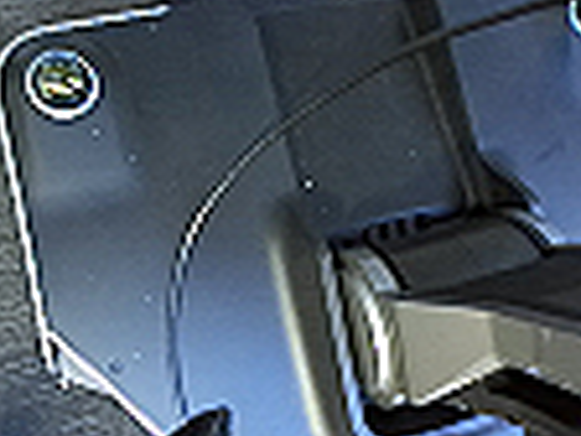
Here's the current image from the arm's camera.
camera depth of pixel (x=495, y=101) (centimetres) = 48.5
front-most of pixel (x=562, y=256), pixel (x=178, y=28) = pixel (x=562, y=256)
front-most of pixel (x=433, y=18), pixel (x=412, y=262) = pixel (x=412, y=262)
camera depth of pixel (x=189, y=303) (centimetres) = 38.8
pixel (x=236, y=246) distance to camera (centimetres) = 40.2
